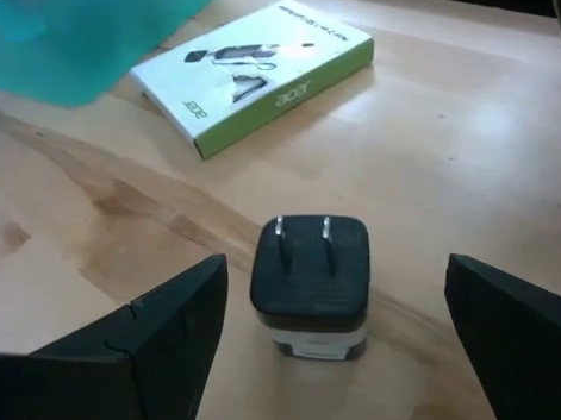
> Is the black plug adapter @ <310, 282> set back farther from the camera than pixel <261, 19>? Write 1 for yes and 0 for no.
0
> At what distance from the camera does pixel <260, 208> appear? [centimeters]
approximately 17cm
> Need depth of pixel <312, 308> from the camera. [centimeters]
approximately 10cm
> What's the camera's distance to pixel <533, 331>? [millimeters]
approximately 69mm
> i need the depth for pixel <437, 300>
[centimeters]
approximately 13cm
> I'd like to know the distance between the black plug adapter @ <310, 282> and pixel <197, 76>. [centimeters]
approximately 15cm
